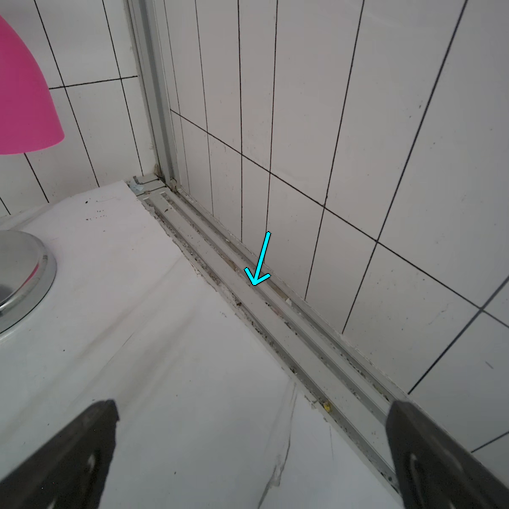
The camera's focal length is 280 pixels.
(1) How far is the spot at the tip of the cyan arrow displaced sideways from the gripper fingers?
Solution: left 0.2 centimeters
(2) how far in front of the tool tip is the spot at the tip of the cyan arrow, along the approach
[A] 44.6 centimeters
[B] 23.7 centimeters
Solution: B
